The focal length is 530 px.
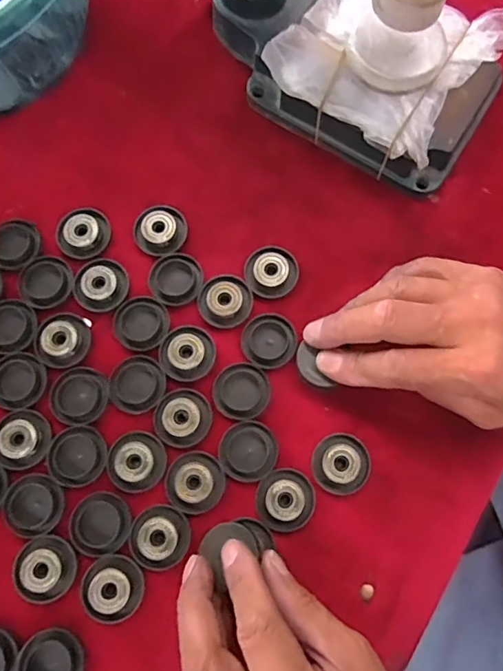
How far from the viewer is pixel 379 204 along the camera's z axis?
0.342 metres

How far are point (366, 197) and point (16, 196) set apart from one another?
0.229m

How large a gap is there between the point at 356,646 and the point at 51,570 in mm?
164

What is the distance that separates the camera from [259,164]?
354 millimetres

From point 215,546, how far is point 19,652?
0.116 m

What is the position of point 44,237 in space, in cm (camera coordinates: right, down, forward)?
(-13.1, -6.3, 34.8)

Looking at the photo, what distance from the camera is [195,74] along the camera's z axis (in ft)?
1.220

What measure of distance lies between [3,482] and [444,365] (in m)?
0.249

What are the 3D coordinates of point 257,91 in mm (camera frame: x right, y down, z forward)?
(5, -165, 353)

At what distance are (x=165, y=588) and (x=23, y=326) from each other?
17.4 cm

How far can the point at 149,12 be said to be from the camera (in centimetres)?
39.0

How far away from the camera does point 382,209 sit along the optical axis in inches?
13.45

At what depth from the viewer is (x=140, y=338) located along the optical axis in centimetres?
32.6

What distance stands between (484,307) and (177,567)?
0.707ft

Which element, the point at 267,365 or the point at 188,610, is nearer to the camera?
the point at 188,610

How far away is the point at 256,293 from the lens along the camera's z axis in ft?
1.077

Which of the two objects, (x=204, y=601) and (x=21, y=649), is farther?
(x=21, y=649)

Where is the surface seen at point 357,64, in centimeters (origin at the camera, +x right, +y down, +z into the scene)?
(6.4, -16.5, 31.2)

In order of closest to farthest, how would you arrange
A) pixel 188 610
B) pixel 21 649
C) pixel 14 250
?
pixel 188 610 < pixel 21 649 < pixel 14 250

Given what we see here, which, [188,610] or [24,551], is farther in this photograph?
[24,551]

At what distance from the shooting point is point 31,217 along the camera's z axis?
0.352m

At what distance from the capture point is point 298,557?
30.1cm

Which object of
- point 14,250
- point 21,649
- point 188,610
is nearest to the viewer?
point 188,610
